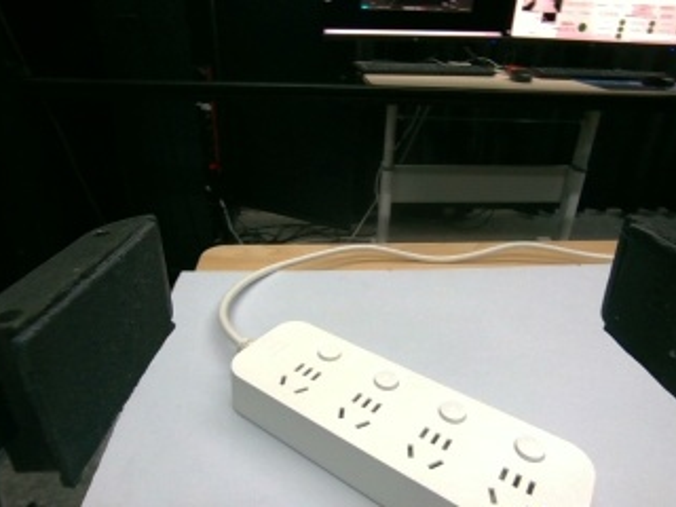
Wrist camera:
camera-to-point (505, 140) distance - 2.28 metres.
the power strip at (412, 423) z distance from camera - 0.25 metres.
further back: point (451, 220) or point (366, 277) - Point (451, 220).
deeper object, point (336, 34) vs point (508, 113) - Point (508, 113).
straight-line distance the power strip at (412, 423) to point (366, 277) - 0.22 metres.
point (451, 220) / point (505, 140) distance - 0.49 metres.
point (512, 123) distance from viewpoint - 2.25 metres.
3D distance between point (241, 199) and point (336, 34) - 1.00 metres.
